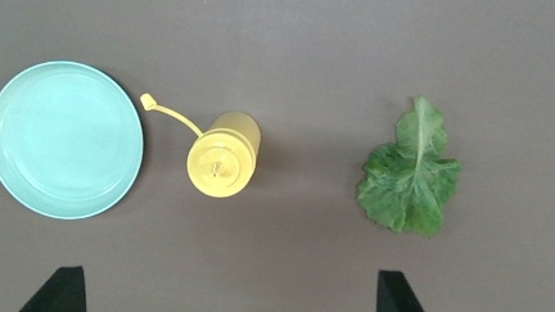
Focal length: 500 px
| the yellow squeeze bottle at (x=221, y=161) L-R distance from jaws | Left 3.0cm. |
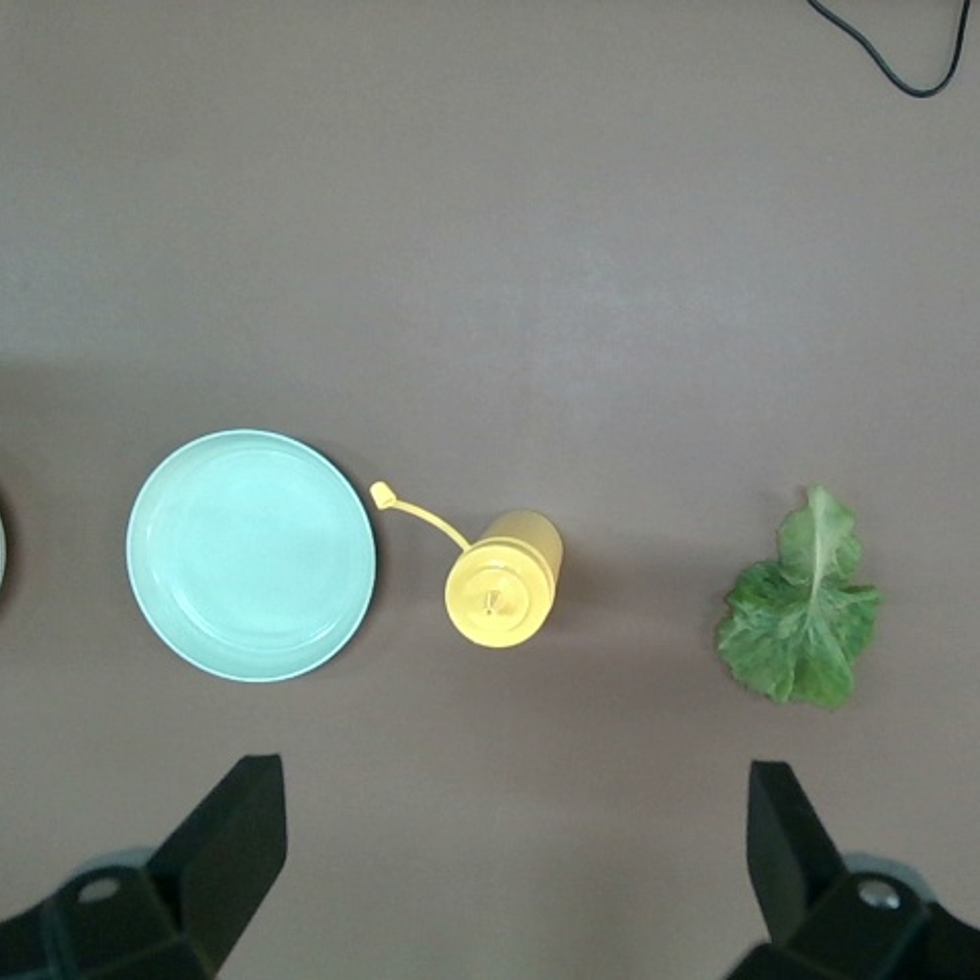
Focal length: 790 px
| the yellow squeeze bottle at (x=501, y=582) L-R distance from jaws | Left 2.9cm. |
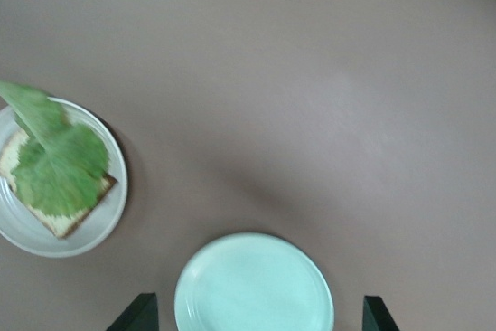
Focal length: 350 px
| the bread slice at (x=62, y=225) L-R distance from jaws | Left 27.9cm. |
